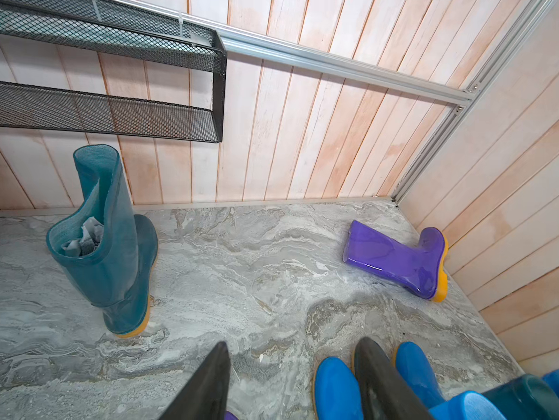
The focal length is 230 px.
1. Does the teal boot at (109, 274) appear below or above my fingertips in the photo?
above
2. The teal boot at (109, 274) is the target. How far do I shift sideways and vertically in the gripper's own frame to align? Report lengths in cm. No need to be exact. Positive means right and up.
(-20, -8)
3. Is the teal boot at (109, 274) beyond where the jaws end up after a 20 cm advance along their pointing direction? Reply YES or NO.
NO
